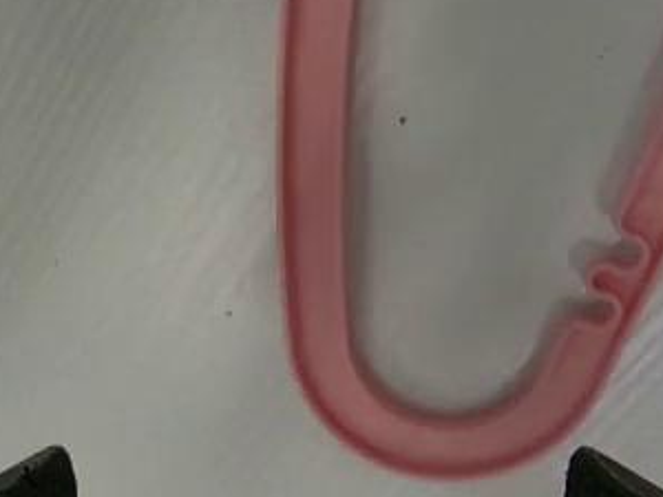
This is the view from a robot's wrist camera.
Work out how far the spot at pixel (20, 301) is from the spot at pixel (120, 76). Report lengths in centimetres. Spell it out.
Six centimetres.
Which is the far one, the spot at pixel (476, 25) or the spot at pixel (51, 473)?
The spot at pixel (476, 25).
What's the distance to the spot at pixel (120, 76) from the camera position (centimetres)? Spell it out.
Twenty-one centimetres.
Could you estimate how far the spot at pixel (164, 319) is from the camera (centimetres)? Spell it out.
Twenty-two centimetres.
I need to know if the spot at pixel (20, 301) is closer than 10 centimetres to the camera. Return a boolean.
False
What is the distance between the camera and the spot at pixel (29, 45) (centimetres)? Spell it out.
Twenty-one centimetres.
depth from camera for the spot at pixel (319, 100)
Report lengths in centimetres. Spell it out.
Twenty centimetres.
